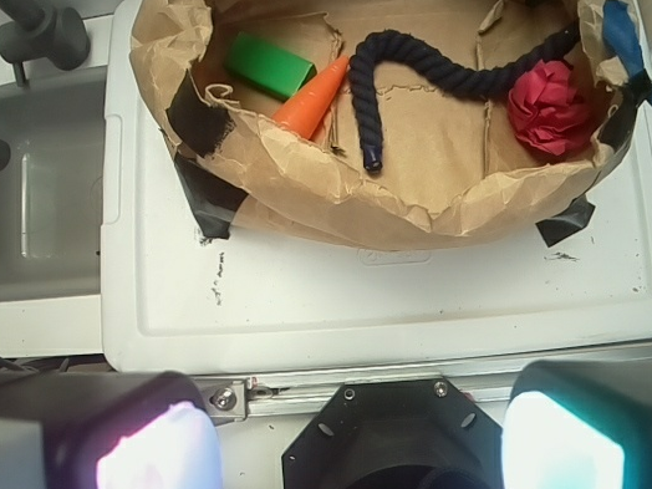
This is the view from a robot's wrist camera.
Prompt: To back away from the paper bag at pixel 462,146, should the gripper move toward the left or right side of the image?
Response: Left.

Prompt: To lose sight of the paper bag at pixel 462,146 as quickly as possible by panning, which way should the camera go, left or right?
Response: Left.

